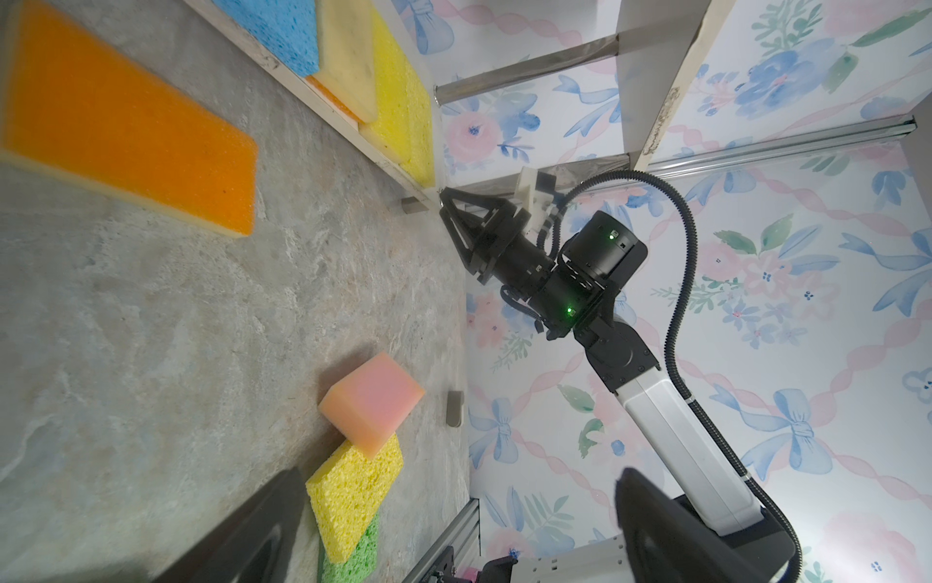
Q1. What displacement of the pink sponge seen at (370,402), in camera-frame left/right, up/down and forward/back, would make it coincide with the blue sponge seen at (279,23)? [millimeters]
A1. left by 22 mm, up by 253 mm, back by 125 mm

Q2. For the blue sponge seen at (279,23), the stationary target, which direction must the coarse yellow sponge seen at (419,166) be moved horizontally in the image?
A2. left

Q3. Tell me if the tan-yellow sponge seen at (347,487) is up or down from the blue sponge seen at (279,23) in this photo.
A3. down

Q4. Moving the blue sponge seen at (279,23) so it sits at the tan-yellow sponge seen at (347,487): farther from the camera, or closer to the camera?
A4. farther

